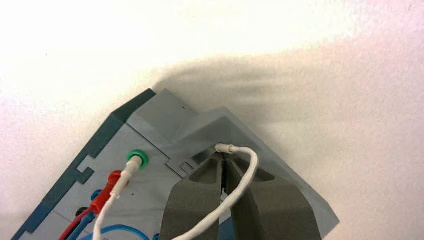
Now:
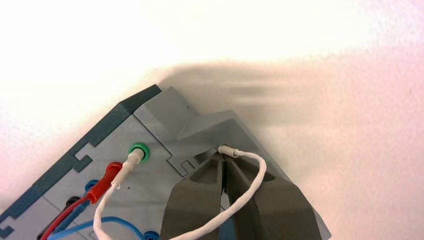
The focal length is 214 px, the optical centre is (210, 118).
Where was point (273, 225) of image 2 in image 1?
on the gripper
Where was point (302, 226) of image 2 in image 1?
on the gripper
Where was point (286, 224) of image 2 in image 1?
on the gripper
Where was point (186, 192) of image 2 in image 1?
on the gripper
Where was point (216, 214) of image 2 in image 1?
on the gripper
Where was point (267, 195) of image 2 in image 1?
on the gripper
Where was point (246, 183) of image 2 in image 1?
on the gripper
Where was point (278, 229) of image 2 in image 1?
on the gripper
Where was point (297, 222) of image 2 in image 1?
on the gripper
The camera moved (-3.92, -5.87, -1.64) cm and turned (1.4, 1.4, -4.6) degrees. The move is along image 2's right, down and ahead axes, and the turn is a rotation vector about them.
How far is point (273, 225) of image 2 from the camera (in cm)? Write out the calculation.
Match in image 1: it moves with the camera, so can't triangulate
Estimated depth ≈ 7.0 cm
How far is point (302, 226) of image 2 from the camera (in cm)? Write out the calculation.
Match in image 1: it moves with the camera, so can't triangulate
Estimated depth ≈ 7.0 cm
